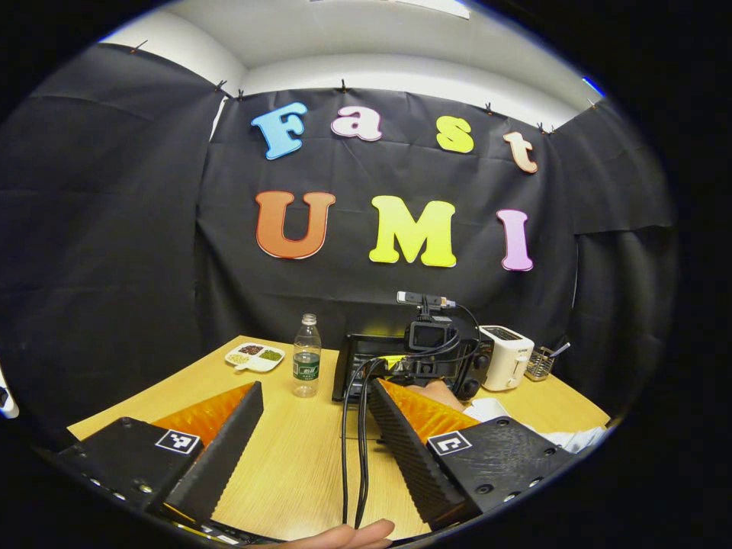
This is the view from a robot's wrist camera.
**How far from the camera would you say pixel (162, 360) is?**
Estimated at 57.2 centimetres.

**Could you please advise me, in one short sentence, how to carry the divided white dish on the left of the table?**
Keep it level and lift it gently so that its contents don't spill or mix.

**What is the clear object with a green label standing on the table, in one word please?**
Bottle

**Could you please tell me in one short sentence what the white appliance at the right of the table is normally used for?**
It is normally used for toasting slices of bread.

**Tell me which of the white toaster located at (506, 357) and pixel (379, 260) sits nearer to the lens.**
The white toaster located at (506, 357) is the nearer one.

**Can you see whether pixel (393, 157) or the spot located at (341, 380) is farther from the camera?**
Pixel (393, 157) is the farther one.

**How far from the camera would you say pixel (194, 324) is?**
73.8 centimetres or so.

